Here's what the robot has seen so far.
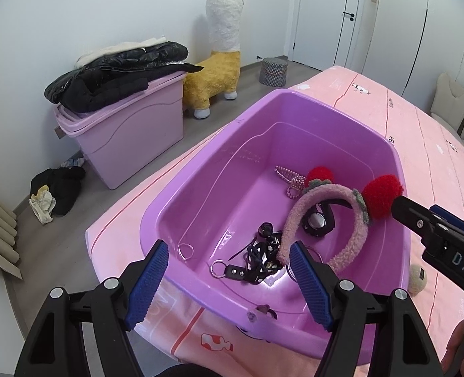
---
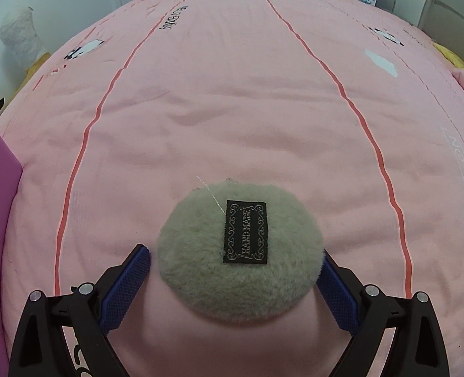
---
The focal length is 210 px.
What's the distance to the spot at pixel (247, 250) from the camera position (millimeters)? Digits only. 71
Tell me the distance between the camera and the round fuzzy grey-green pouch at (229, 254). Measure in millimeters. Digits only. 70
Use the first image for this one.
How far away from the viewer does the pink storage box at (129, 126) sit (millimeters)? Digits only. 856
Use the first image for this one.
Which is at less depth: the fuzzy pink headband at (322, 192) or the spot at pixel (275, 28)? fuzzy pink headband at (322, 192)
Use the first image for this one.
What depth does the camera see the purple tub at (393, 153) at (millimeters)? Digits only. 266
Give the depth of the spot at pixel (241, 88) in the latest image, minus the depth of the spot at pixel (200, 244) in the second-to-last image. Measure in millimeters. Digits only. -108
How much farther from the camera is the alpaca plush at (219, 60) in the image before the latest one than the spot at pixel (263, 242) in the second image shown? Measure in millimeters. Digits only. 1267
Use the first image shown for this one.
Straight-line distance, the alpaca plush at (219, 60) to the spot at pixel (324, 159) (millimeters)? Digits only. 1355
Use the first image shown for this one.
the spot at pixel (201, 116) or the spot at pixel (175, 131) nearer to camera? spot at pixel (175, 131)
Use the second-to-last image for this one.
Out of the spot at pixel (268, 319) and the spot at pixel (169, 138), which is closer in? spot at pixel (268, 319)
